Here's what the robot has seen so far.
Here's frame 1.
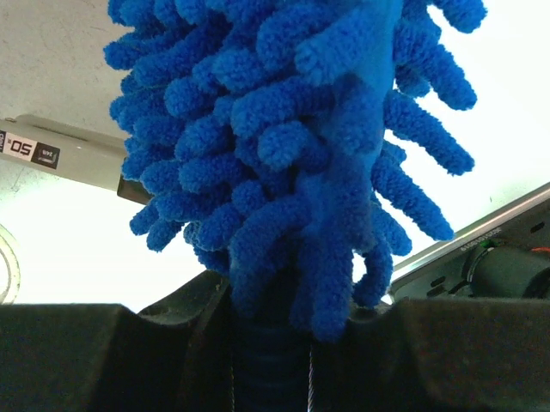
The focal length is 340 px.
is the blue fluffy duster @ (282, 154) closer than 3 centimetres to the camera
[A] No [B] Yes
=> [A]
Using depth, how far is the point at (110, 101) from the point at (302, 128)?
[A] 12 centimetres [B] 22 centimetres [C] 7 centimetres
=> [B]
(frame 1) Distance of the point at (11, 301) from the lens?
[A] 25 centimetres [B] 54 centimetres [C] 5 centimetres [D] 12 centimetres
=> [A]
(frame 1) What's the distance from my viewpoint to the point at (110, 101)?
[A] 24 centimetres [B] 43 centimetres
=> [A]
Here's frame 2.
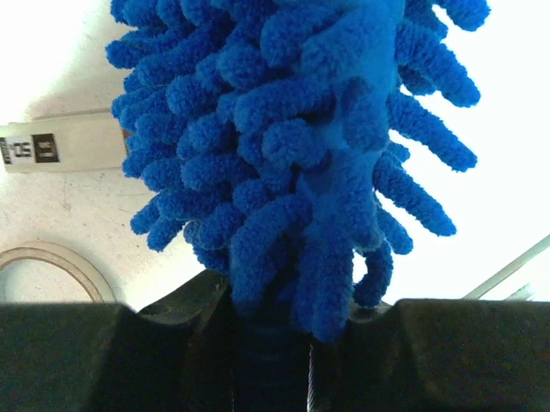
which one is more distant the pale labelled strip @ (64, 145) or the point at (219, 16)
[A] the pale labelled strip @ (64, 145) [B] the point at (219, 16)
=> [A]
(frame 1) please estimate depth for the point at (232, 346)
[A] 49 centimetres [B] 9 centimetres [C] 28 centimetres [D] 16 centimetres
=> [B]
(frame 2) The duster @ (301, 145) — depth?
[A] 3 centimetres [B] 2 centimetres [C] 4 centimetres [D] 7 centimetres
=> [D]
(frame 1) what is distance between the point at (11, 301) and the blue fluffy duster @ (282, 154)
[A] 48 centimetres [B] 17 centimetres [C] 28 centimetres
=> [C]
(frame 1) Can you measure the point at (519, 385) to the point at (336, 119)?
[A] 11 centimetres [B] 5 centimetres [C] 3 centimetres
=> [B]
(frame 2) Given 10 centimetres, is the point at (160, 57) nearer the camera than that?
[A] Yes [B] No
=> [A]
